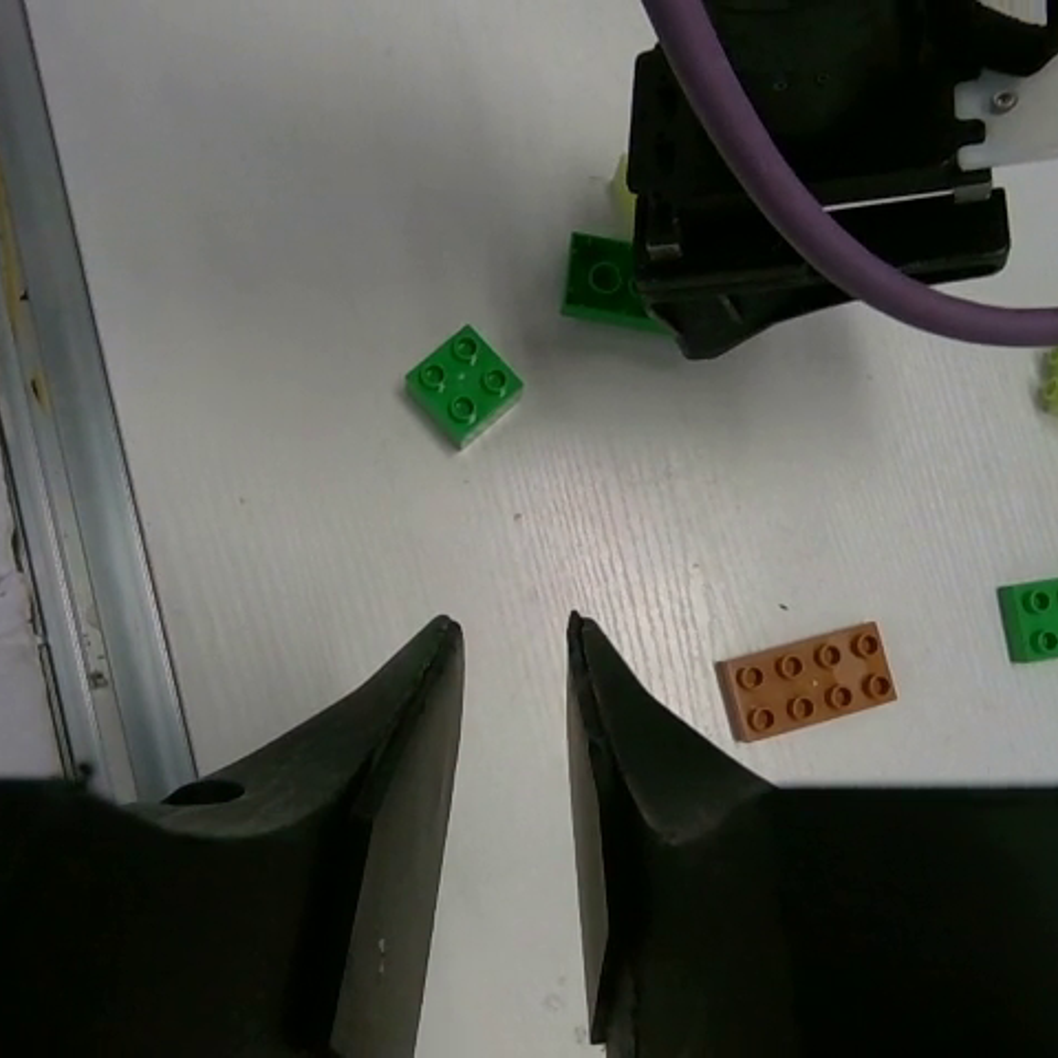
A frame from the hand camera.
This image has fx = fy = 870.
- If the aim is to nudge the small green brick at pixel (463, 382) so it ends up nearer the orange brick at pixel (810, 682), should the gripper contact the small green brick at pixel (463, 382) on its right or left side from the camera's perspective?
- Left
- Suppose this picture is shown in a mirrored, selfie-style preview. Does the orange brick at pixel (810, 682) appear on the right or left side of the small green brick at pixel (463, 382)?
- Left
